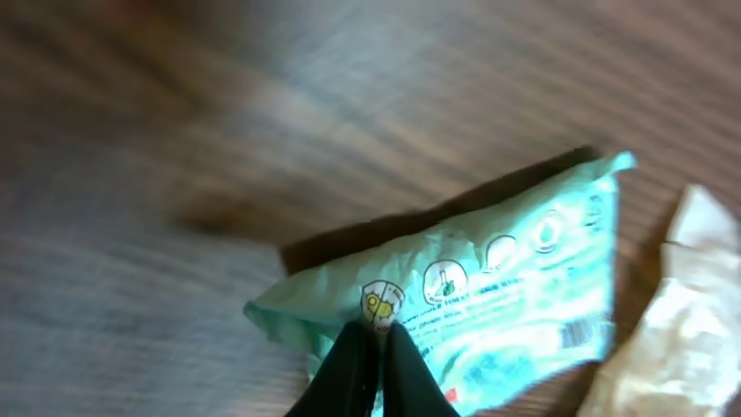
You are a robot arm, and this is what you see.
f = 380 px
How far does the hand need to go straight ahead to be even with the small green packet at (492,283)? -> About 1.9 centimetres
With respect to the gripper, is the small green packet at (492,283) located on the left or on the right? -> Right
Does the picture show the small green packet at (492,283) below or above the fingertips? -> Above
